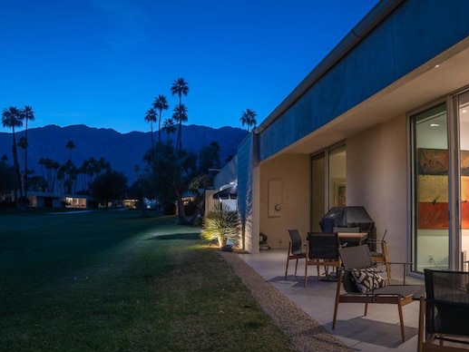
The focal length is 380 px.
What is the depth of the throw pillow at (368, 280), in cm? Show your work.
Opposite edges: (352, 280), (386, 280)
True span ~ 36.2 cm
Apparent span = 386 - 352 = 34 px
Depth = focal length * true span / apparent span = 380 * 36.2 / 34 = 404.6 cm
